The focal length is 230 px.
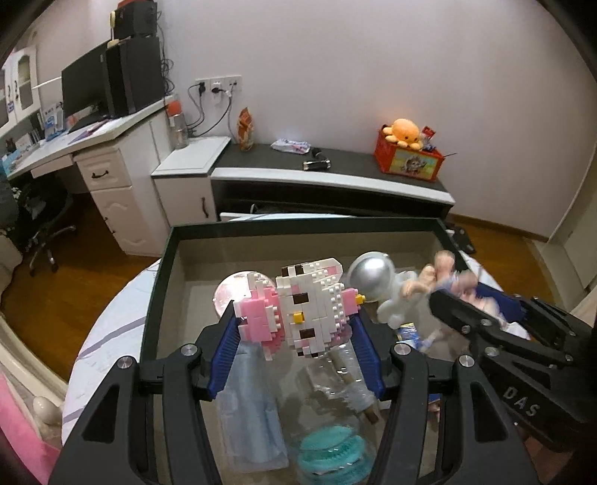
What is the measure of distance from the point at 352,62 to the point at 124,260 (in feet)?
5.228

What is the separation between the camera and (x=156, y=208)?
97.4 cm

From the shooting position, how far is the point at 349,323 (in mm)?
103

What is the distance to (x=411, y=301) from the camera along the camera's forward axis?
6.42 inches

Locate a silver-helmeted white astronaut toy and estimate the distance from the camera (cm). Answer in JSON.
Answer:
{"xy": [377, 284], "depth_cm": 18.0}

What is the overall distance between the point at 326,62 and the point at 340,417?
1.225m

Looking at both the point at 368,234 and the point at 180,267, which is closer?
the point at 180,267

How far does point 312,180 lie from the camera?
917 millimetres

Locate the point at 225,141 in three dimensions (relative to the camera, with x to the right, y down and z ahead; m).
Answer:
(-0.357, -0.548, 1.088)

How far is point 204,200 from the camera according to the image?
39.22 inches

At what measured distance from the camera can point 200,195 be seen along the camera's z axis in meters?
0.974

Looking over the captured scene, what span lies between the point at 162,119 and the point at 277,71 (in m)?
0.607

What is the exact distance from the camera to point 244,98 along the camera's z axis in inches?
38.49

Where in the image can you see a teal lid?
(332, 451)

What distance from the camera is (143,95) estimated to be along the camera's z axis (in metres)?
0.710

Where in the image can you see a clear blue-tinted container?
[250, 418]

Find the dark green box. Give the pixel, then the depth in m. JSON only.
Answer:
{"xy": [164, 269], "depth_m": 0.166}

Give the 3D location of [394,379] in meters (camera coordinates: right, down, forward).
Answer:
(0.035, 0.047, 0.064)

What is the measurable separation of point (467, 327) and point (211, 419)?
18.4 cm

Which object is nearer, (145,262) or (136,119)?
(136,119)

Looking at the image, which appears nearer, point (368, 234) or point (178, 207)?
point (368, 234)
